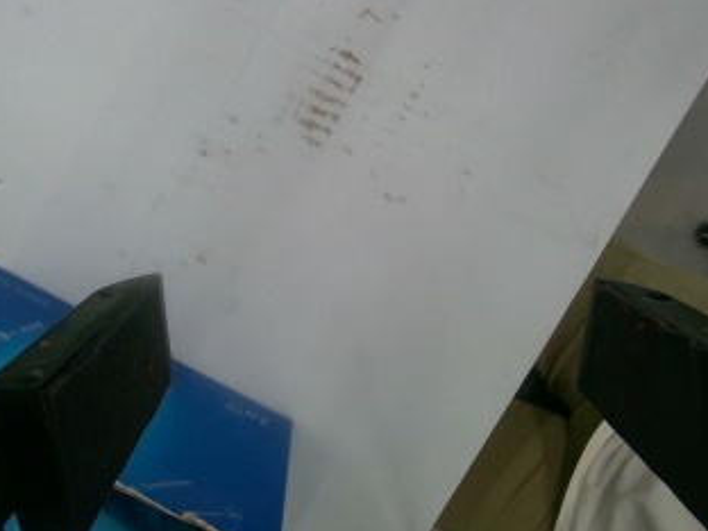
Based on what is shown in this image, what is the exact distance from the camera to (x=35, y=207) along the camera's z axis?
1.104 ft

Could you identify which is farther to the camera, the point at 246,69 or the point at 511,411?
the point at 511,411

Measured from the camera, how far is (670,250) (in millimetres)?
1076

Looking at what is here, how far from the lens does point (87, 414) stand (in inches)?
2.64

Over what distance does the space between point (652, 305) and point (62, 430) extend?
9.1 cm

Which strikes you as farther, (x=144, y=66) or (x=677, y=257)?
(x=677, y=257)

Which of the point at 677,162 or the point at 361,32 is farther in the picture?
the point at 677,162

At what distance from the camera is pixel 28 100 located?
0.332 m

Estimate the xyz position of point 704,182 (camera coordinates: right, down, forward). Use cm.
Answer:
(73.9, -17.5, 108.1)

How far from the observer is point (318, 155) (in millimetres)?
357

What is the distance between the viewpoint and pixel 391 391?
0.369m

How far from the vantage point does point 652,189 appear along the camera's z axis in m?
1.067

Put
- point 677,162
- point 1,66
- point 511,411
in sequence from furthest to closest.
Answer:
point 677,162 > point 511,411 > point 1,66

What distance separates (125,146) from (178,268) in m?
0.095

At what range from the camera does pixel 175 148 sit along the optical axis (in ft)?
1.134

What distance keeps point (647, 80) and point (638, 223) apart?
79.1 centimetres

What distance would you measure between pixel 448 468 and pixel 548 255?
17.6 cm

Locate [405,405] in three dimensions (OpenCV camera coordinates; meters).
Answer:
(0.037, 0.104, 0.371)

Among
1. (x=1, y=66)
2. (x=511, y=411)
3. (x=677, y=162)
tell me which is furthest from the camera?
(x=677, y=162)

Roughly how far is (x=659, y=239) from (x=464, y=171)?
0.905 metres

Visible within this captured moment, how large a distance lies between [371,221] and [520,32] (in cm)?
17.2

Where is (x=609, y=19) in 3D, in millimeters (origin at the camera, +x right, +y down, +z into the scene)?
(185, -179, 367)

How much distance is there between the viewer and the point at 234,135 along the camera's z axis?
34.9 cm
